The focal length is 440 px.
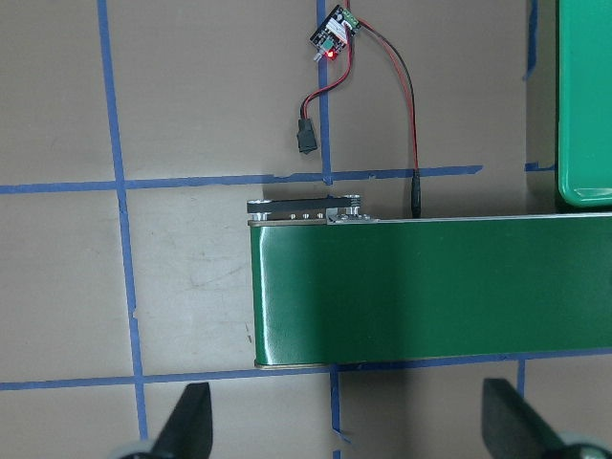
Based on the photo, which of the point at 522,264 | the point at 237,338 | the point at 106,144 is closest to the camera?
the point at 522,264

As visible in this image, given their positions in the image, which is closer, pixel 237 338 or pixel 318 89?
pixel 318 89

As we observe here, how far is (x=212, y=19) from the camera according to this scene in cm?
49.0

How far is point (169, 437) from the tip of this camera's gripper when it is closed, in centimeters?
6.8

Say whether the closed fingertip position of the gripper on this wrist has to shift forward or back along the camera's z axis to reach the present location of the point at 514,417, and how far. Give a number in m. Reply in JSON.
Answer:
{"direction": "back", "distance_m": 0.040}

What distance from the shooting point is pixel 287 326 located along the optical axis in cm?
46.8

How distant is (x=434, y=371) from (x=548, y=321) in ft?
0.497

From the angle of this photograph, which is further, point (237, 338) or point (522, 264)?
point (237, 338)

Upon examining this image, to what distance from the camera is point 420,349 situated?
47.8 cm

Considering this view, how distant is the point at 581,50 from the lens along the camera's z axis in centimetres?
51.0

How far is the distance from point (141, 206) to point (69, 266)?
0.112 metres

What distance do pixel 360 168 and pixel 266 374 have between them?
10.94 inches

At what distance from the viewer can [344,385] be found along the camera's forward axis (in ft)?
1.834

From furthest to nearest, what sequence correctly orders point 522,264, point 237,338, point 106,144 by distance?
point 237,338
point 106,144
point 522,264

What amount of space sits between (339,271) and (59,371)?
1.208 feet

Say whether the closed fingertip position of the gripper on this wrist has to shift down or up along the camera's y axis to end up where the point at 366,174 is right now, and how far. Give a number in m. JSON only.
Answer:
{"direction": "up", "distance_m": 0.124}

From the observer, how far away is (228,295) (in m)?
0.536

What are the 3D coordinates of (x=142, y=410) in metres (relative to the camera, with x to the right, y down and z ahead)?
(-0.207, 0.223, 0.552)

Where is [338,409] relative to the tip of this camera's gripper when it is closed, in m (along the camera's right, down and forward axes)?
(0.025, 0.169, 0.402)

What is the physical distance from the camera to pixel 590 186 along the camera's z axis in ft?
1.752

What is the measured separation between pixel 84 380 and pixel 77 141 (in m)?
0.288

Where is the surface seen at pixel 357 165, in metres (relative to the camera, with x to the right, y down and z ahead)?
(0.057, -0.077, 0.521)

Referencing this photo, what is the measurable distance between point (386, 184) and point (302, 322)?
19.1 centimetres

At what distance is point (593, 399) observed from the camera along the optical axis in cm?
57.8

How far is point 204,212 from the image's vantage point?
0.520 m

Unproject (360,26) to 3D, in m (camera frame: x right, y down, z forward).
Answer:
(0.057, -0.227, 0.491)

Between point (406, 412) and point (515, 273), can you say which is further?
point (406, 412)
